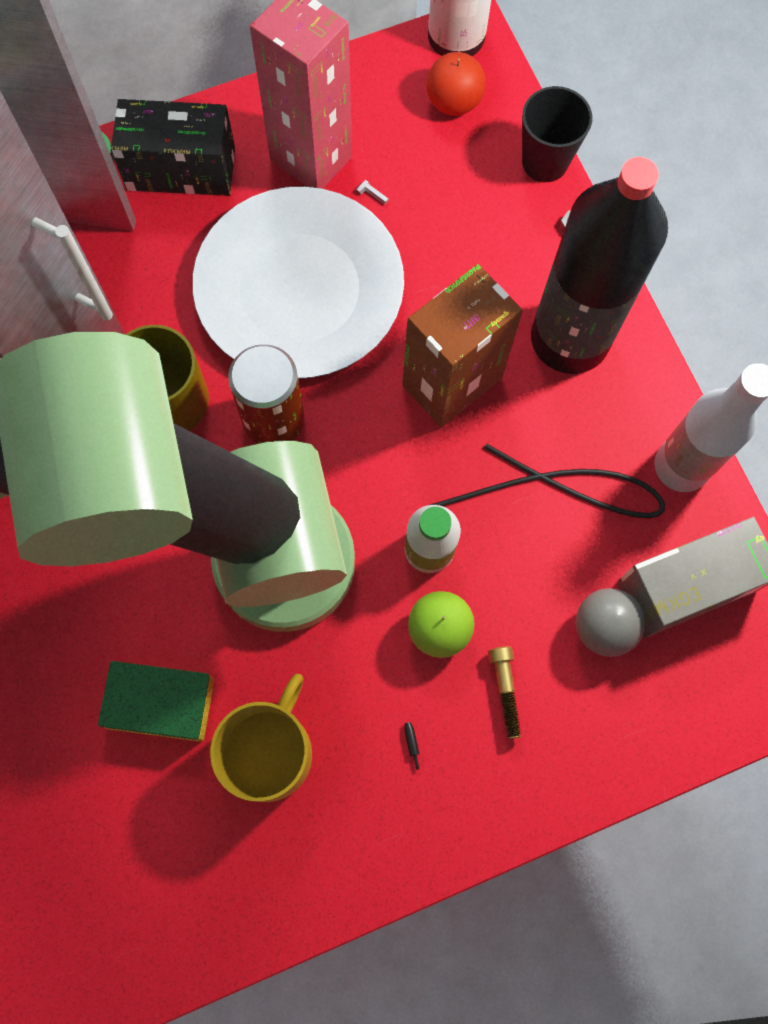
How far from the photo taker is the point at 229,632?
42.40 inches

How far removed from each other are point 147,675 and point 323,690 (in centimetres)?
17.2

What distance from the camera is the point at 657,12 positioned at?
205.4cm

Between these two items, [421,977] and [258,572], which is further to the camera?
[421,977]

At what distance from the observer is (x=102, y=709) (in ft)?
3.342

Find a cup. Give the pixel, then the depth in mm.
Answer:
(553,126), 1206 mm

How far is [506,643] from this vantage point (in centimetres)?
107.7

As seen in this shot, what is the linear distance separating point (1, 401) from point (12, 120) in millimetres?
261

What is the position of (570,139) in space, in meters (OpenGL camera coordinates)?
(0.210, 0.419, -1.203)

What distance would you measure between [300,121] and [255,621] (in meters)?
0.512

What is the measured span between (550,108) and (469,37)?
140 mm

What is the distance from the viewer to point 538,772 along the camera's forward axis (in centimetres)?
104.4

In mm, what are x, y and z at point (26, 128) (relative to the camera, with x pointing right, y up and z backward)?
(-344, 369, -1029)

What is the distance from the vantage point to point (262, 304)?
1.170 metres

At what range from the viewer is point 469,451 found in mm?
1132

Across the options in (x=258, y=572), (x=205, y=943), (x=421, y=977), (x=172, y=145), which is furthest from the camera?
(x=421, y=977)

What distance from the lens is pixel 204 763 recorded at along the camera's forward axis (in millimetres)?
1042

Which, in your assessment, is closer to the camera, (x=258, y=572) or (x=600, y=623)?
(x=258, y=572)

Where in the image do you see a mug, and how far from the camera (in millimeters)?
[263,749], 1042 millimeters
